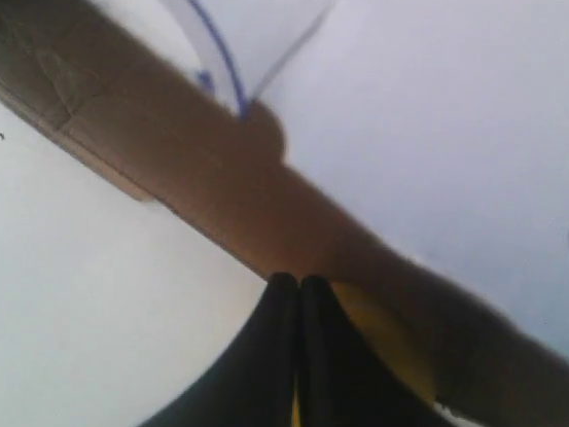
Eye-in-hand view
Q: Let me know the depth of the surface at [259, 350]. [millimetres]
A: 85 mm
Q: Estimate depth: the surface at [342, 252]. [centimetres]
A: 18.4 cm
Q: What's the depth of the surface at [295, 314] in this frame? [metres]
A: 0.098 m
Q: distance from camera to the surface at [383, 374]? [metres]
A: 0.079 m
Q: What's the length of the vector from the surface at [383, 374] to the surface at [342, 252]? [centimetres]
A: 10.5 cm
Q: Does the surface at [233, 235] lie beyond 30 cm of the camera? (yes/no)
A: no
